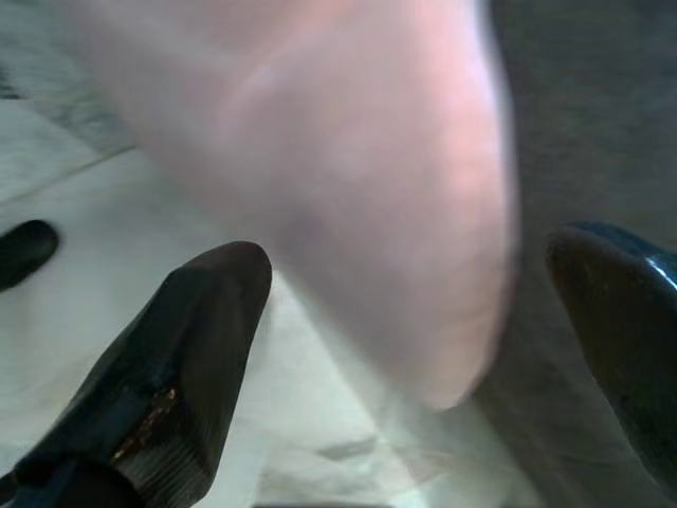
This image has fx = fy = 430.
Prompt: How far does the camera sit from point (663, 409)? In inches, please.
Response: 2.7 inches

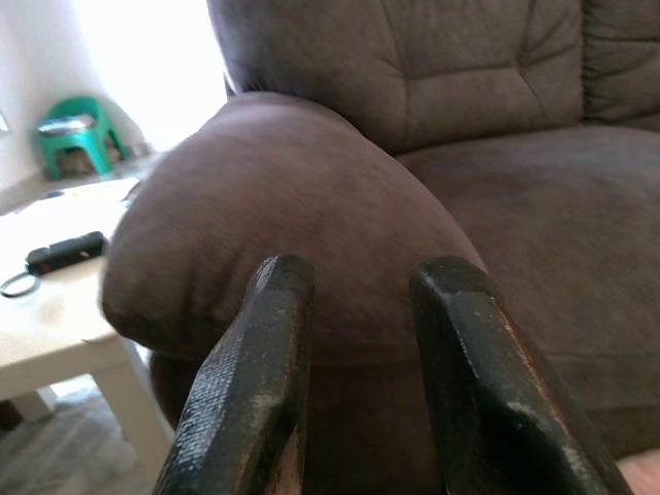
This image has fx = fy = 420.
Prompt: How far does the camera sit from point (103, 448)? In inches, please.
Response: 31.2 inches

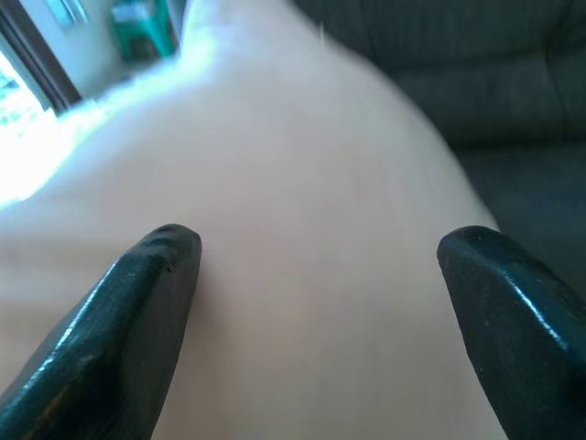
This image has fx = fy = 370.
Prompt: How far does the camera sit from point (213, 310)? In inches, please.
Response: 3.6 inches

